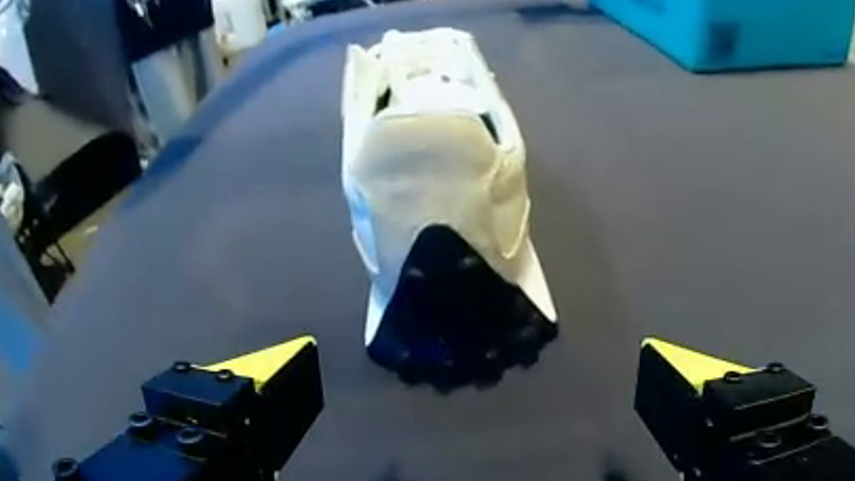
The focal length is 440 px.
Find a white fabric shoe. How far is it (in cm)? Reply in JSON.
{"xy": [435, 152], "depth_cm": 15.0}
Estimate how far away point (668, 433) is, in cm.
9.0
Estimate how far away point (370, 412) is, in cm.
18.0
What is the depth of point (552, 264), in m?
0.248
